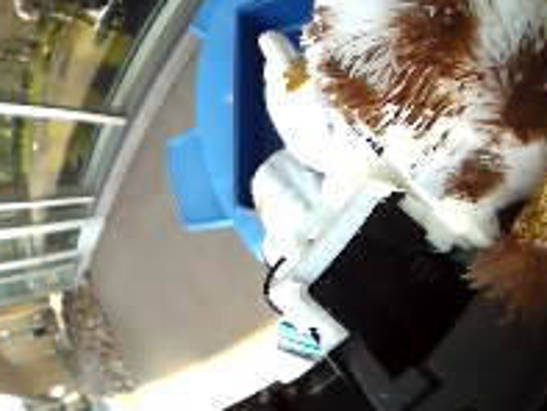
1. In this picture, how far from the camera is the spot at pixel x=134, y=262? Report lengths in metres.
Approximately 2.02 metres
2. I'd like to know the distance between the spot at pixel x=137, y=317 and the spot at pixel x=192, y=195. Report lengths in metres.
Approximately 2.39 metres
3. What's the extra depth of the spot at pixel x=101, y=204 beyond the spot at pixel x=192, y=195? Report lengths in metres.
Approximately 0.96 metres
4. Which object has the greater depth, the spot at pixel x=292, y=334 or the spot at pixel x=87, y=279?
The spot at pixel x=87, y=279
5. please estimate depth for the spot at pixel x=137, y=317
Report lengths in metres.
Approximately 2.23 metres
